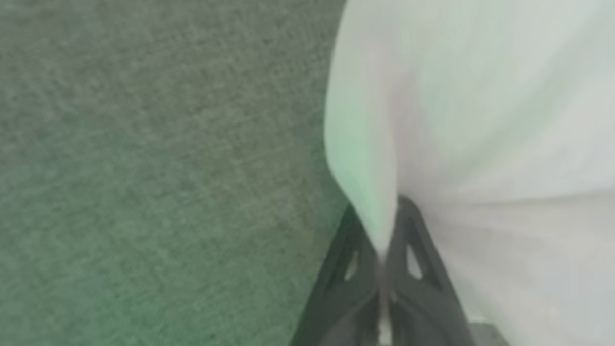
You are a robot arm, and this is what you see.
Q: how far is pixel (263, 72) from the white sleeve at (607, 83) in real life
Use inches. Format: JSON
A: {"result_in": 2.3}
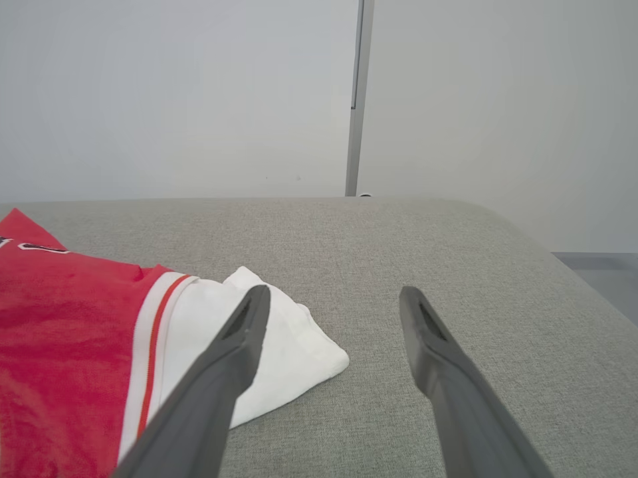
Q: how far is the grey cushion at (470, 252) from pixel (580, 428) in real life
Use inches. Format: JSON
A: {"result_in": 7.0}
